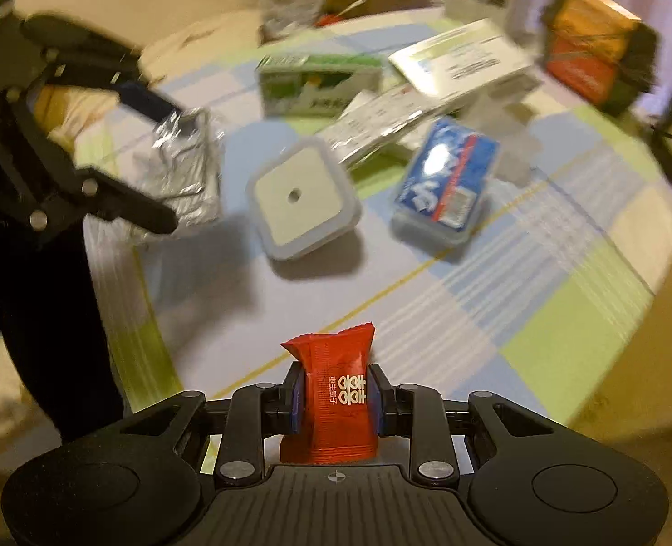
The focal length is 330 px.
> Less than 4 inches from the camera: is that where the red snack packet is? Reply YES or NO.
NO
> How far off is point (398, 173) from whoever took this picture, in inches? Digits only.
10.4
